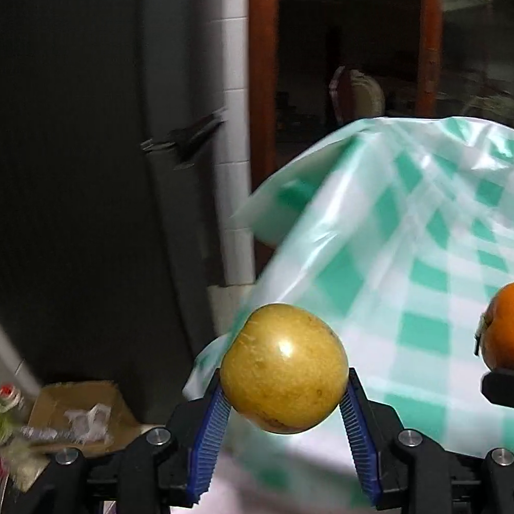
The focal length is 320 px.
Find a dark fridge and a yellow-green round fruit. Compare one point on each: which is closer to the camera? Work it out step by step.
Dark fridge: pixel (80, 165), depth ≈ 40.4 cm
Yellow-green round fruit: pixel (283, 368), depth ≈ 9.3 cm
Compare the depths: 9.3 < 40.4
Answer: yellow-green round fruit
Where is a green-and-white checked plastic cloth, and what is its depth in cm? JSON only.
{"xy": [465, 247], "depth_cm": 45.8}
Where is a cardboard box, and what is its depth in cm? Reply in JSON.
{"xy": [80, 411], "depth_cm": 70.2}
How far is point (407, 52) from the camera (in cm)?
163.8
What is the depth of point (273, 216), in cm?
41.9
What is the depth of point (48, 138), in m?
0.359
